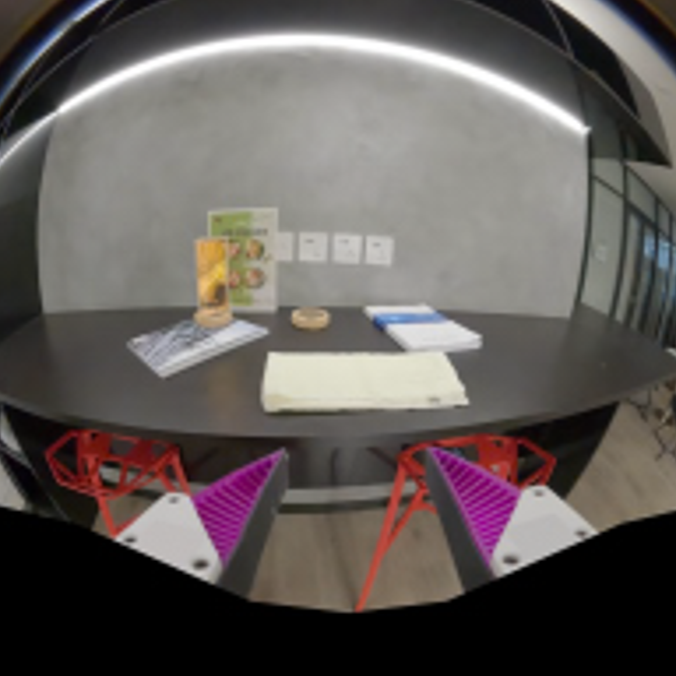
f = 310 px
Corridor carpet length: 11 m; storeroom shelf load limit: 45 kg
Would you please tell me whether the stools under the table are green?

No, the stools are red.

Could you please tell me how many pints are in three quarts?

There are six pints in three quarts.

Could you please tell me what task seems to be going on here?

Probably folding or handling a cloth

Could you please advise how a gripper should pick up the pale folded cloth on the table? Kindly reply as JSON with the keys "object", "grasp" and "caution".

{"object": "pale folded cloth", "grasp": "pinch the layers together at one edge and lift slowly", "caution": "keep the layers together so it does not unfold"}

I need the actual distance from the dark oval table seen at <96, 392> to the upright sign seen at <237, 265>, not the on-screen one. Measure in m.

0.54 m

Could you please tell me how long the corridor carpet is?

11 m

If I'm looking through this camera, how far away is the pale cream towel seen at <336, 382> in m?

0.53 m

